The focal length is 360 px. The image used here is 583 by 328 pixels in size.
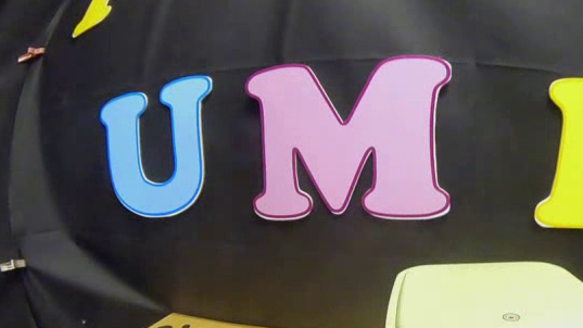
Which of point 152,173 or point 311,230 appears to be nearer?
point 311,230

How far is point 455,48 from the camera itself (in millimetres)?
492

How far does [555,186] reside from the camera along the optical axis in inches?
17.56

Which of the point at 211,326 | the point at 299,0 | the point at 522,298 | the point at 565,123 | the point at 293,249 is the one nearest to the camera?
the point at 522,298

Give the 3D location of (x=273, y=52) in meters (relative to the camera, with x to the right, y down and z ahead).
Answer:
(-0.049, -0.220, 0.598)

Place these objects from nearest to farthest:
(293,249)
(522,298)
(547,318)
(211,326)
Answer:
(547,318) < (522,298) < (293,249) < (211,326)

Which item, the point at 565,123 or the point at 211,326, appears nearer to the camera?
the point at 565,123

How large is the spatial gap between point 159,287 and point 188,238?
0.697 ft

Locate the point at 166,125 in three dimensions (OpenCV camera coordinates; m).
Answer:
(-0.265, -0.096, 0.686)

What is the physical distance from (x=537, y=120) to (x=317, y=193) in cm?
39.4

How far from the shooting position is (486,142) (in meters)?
0.486

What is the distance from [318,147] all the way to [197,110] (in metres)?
0.263

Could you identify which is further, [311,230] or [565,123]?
[311,230]

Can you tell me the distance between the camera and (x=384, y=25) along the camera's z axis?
53.0 cm

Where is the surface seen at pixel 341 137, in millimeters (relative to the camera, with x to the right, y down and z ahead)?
(80, -49, 568)

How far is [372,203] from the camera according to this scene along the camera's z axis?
566 mm

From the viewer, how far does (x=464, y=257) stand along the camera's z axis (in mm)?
524

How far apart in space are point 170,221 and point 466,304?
63.6cm

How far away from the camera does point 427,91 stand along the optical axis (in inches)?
20.08

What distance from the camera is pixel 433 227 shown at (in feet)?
1.762

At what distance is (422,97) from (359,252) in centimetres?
32.3

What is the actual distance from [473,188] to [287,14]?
48.0 centimetres

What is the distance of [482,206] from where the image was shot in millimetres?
501
